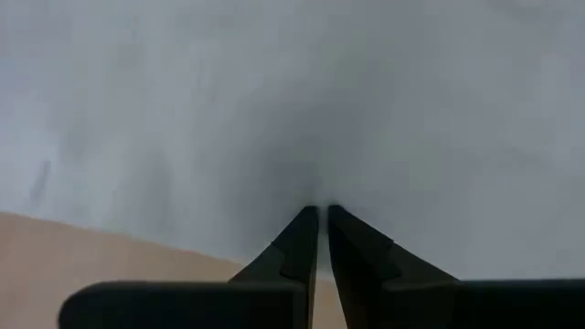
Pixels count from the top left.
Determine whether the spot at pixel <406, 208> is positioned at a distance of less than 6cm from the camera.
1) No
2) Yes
1)
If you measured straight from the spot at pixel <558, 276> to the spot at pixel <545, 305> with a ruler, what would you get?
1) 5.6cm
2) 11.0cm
2)
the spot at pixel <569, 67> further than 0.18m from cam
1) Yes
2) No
2)
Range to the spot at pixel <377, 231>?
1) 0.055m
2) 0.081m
2)
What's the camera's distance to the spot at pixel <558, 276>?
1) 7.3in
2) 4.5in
2)
